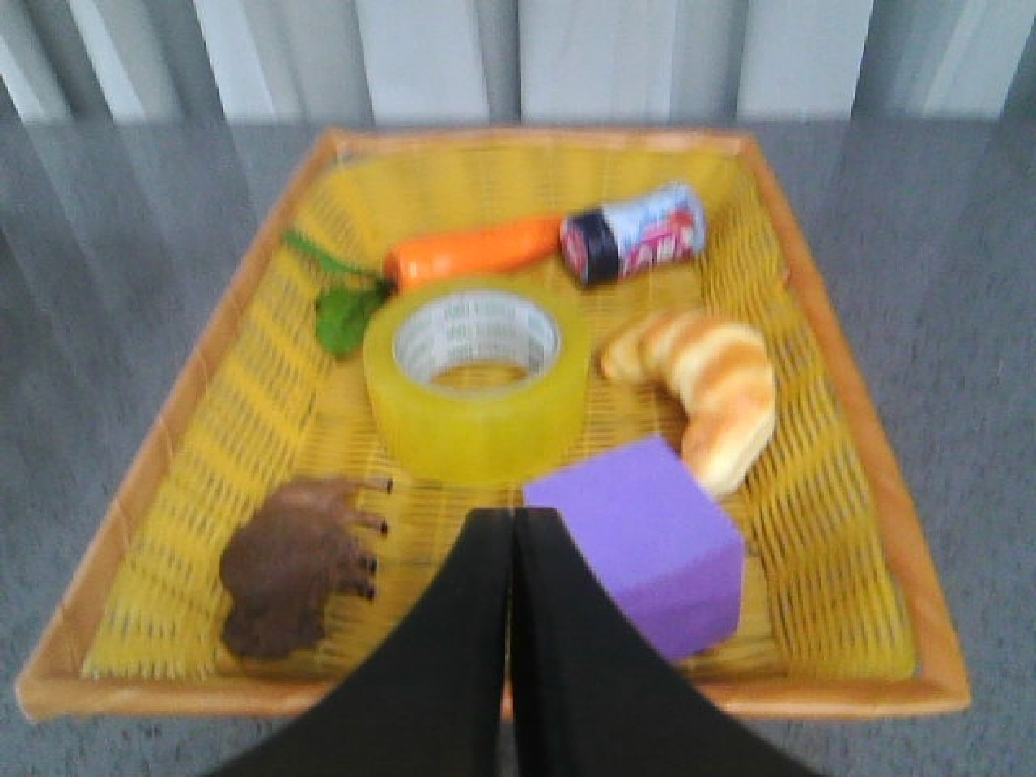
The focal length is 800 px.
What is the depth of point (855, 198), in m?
0.567
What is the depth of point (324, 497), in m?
0.342
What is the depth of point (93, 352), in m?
0.464
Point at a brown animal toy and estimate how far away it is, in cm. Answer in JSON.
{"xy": [293, 557], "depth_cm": 30.7}
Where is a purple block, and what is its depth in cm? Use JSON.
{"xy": [664, 549], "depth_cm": 27.1}
